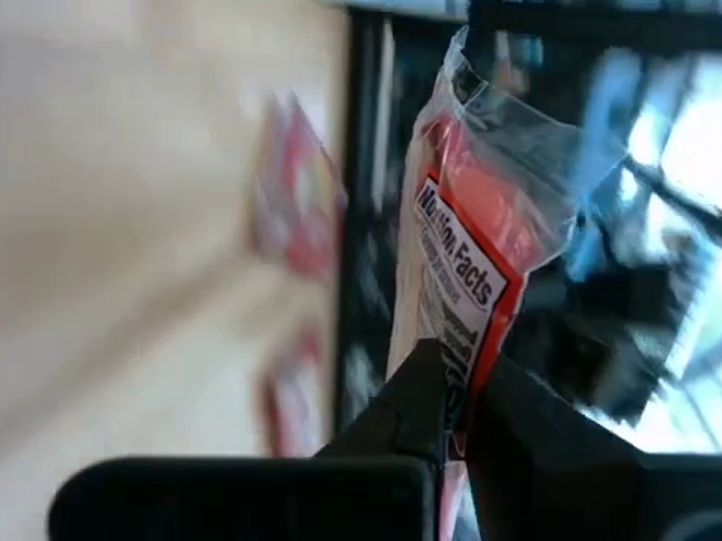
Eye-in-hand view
1. The spot at pixel column 196, row 263 and the spot at pixel column 385, row 166: distance?
[A] 102.9 cm
[B] 57.2 cm
[C] 185.2 cm
[D] 31.8 cm
[D]
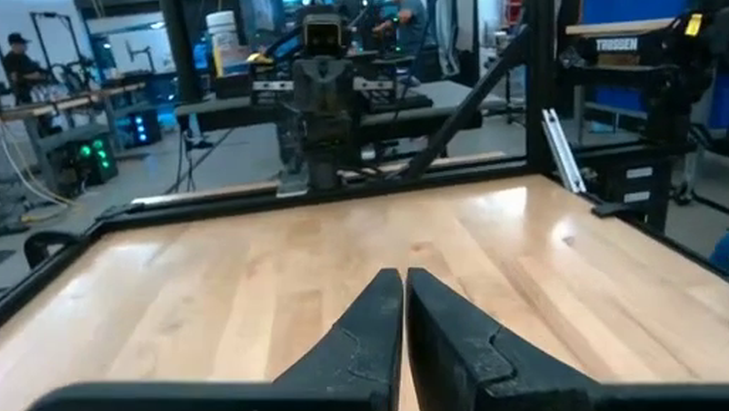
2. The spot at pixel column 486, row 256 and the spot at pixel column 186, row 124: distance?
[A] 88.4 cm
[B] 178.9 cm
[C] 361.9 cm
[A]
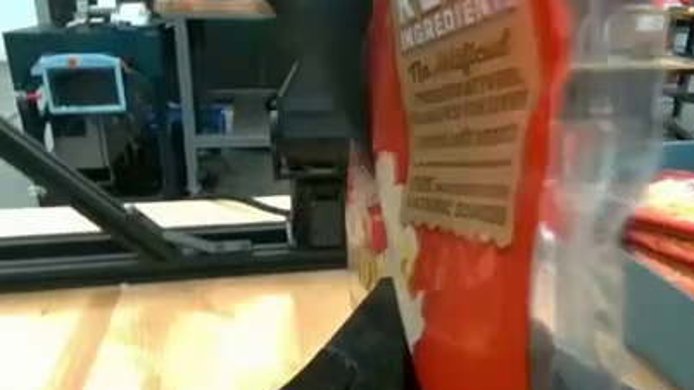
3. The spot at pixel column 147, row 73 and the spot at pixel column 249, row 135: distance?
[A] 56.5 cm
[B] 220.4 cm
[C] 435.1 cm
[D] 111.6 cm
[A]
